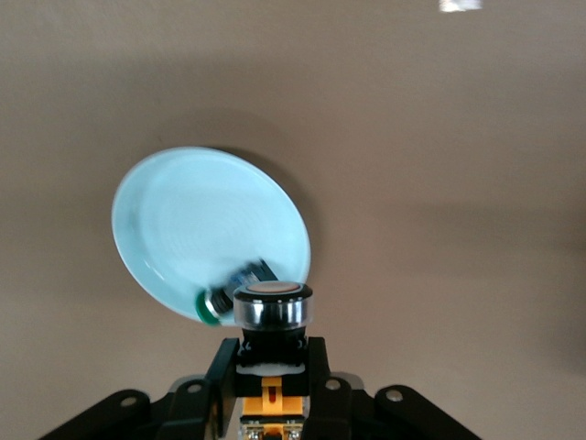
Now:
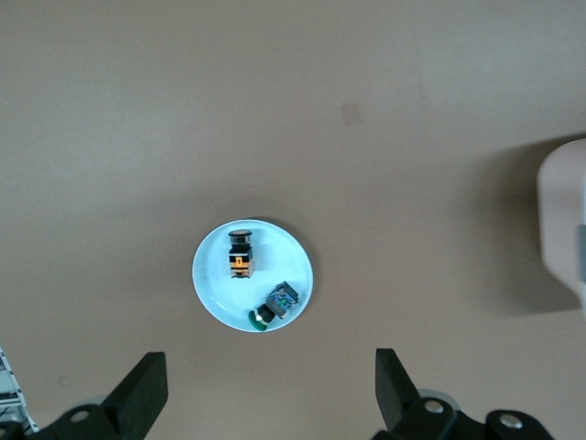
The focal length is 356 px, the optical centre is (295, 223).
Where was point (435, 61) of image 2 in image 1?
out of view
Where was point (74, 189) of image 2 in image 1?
out of view
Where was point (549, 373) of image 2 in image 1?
out of view
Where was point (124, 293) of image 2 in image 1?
[4, 219]
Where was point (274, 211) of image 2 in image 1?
[268, 144]
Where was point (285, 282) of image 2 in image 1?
[262, 261]
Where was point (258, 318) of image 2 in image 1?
[208, 305]
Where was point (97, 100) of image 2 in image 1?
out of view
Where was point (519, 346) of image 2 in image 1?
[566, 408]
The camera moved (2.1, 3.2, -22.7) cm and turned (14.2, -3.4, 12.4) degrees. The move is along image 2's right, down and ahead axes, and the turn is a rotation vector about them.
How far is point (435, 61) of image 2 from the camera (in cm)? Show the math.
In image 1: out of view, so can't triangulate
Depth ≈ 45.8 cm
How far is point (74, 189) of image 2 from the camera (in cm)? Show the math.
In image 1: out of view, so can't triangulate
Depth ≈ 55.2 cm
